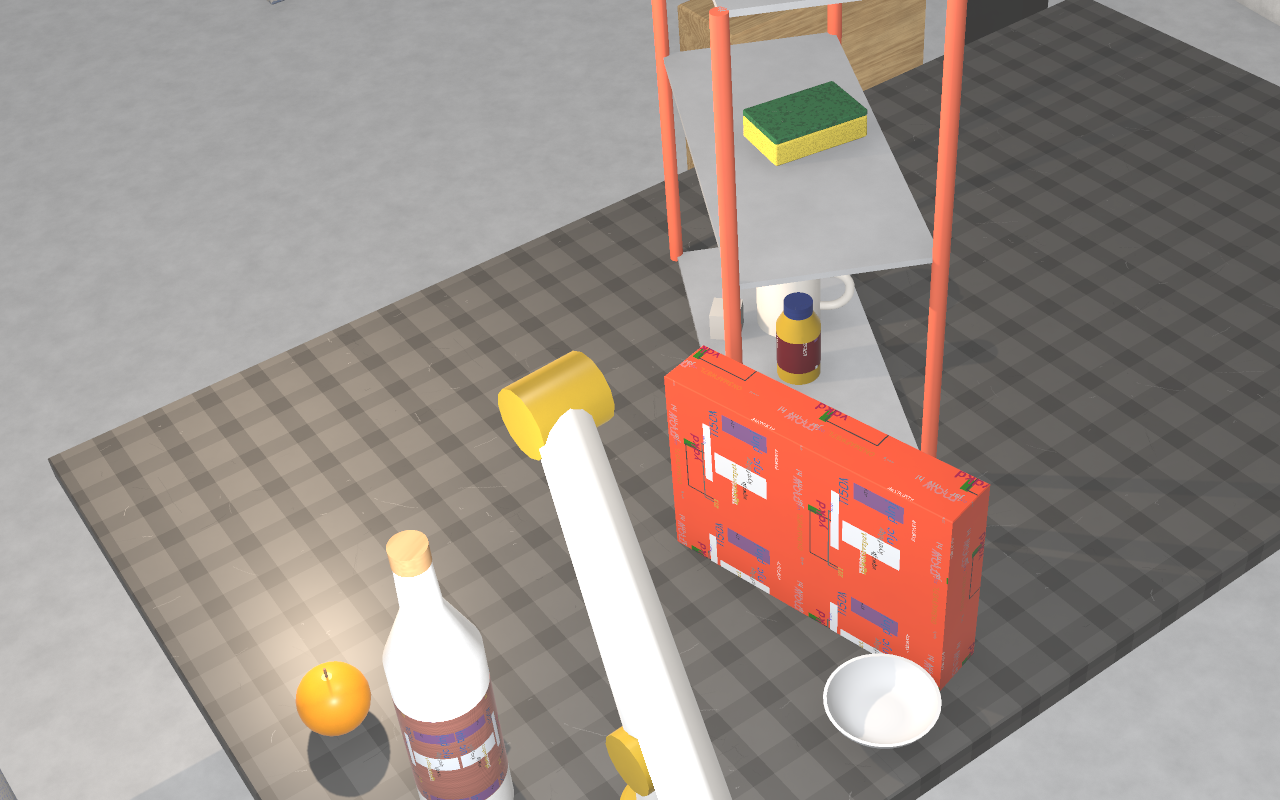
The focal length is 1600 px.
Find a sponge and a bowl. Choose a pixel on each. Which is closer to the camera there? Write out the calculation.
Sponge: pixel (804, 123), depth ≈ 151.3 cm
Bowl: pixel (882, 700), depth ≈ 136.1 cm
Depths: 136.1 < 151.3
Closer to the camera: bowl
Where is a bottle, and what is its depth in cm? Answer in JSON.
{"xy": [798, 340], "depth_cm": 163.3}
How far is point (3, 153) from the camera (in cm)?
394.9
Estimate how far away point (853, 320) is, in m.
1.746
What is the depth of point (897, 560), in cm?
130.5
